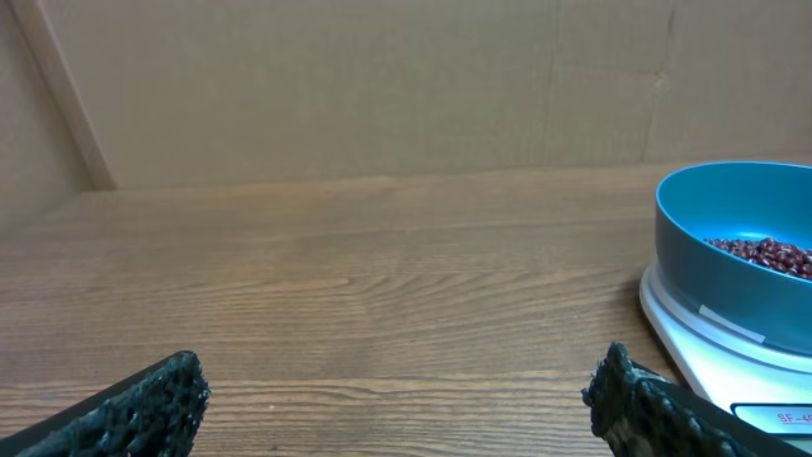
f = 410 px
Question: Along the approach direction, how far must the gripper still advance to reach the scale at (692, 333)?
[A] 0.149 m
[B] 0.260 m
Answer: A

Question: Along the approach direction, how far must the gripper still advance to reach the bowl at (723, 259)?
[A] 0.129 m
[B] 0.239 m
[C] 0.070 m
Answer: A

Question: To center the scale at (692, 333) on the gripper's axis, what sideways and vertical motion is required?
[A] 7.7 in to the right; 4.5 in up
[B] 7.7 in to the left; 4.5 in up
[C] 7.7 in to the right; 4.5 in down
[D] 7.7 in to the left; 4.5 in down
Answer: C

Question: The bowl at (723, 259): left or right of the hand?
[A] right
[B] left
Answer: A

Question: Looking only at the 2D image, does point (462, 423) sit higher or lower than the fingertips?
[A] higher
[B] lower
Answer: B

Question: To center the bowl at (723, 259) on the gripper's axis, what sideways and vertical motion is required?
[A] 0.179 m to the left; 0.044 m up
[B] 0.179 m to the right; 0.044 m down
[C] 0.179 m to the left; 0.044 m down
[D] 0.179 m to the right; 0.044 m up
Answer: B

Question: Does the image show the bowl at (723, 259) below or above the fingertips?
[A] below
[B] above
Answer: B

